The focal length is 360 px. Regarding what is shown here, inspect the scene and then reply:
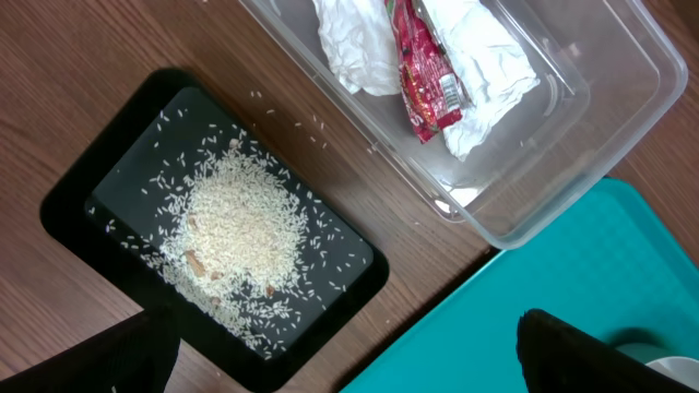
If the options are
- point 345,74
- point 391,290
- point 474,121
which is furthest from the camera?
point 391,290

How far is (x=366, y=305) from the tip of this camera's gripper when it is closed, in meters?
0.292

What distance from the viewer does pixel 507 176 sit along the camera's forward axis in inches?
14.01

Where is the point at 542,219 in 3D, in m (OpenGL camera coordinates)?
(0.140, -0.016, -0.259)

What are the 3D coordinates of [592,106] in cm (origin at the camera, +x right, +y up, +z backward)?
(23.0, 8.7, -33.5)

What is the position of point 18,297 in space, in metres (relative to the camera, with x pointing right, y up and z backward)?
(-0.334, -0.100, -0.353)

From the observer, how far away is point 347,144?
34.9cm

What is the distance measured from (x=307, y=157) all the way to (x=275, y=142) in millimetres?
34

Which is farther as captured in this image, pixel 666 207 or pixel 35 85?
pixel 666 207

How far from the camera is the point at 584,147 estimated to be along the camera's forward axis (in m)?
0.322

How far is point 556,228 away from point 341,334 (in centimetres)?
25.4

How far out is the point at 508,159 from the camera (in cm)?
35.6

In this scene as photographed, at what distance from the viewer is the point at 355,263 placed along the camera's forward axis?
1.193ft

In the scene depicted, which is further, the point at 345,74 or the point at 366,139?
the point at 366,139

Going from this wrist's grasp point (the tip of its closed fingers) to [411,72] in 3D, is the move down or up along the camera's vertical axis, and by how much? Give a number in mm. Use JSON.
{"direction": "up", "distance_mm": 143}

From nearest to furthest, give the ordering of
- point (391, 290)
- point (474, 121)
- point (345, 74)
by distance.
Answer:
point (345, 74) < point (474, 121) < point (391, 290)

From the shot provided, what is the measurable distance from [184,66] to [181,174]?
0.101 m

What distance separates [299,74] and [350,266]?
0.641ft

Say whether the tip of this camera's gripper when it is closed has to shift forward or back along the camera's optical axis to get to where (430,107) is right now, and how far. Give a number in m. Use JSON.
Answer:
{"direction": "forward", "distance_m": 0.225}

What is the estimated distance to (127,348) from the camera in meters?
0.073

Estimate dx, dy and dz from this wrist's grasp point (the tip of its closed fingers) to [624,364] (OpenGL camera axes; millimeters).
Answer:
(51, 3, 31)

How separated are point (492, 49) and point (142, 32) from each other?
0.318 metres

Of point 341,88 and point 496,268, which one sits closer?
point 341,88

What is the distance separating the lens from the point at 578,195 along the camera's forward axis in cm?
25.6

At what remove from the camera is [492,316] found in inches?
15.10

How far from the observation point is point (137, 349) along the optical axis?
77 millimetres

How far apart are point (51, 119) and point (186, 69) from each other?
13.5cm
